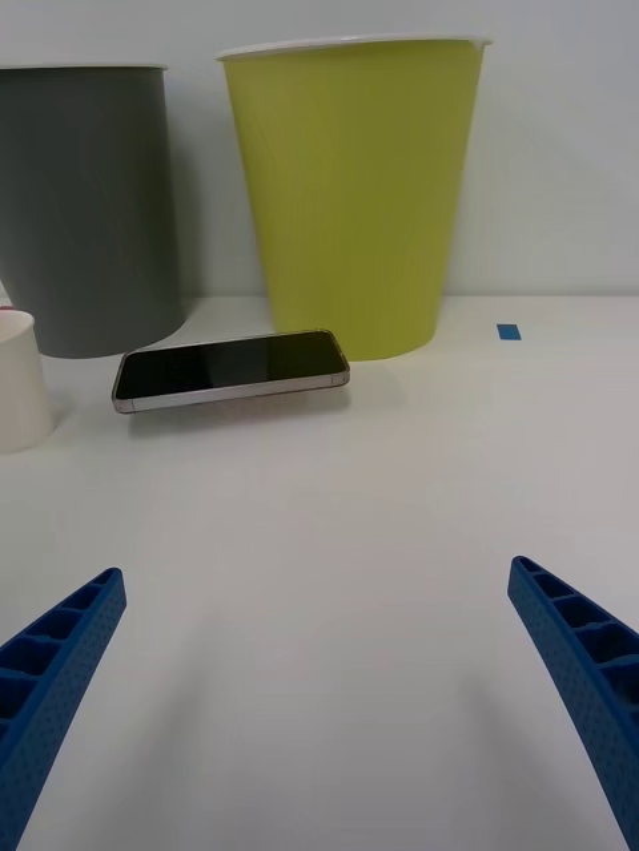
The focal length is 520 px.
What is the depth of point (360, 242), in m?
0.40
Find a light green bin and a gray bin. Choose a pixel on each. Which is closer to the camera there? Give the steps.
Light green bin: at (358, 188), depth ≈ 37.0 cm
Gray bin: at (88, 201), depth ≈ 41.5 cm
Depths: 37.0 < 41.5
Closer to the camera: light green bin
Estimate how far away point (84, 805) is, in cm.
17.7
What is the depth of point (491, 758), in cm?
18.3
